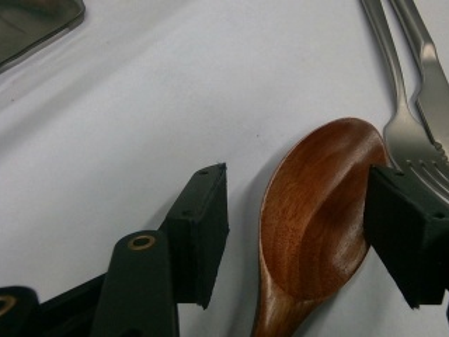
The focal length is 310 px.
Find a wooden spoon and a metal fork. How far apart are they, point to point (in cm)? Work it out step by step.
Wooden spoon: at (313, 247), depth ≈ 9.3 cm
Metal fork: at (418, 156), depth ≈ 13.1 cm
Gap in the image plane ≈ 5.8 cm
Depth gap = 13.1 - 9.3 = 3.8 cm
Total distance = √(gap in the image plane² + depth gap²) = √(5.8² + 3.8²) = 6.9 cm
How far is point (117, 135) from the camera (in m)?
0.119
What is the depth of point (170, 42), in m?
0.144
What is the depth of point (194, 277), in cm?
6.8
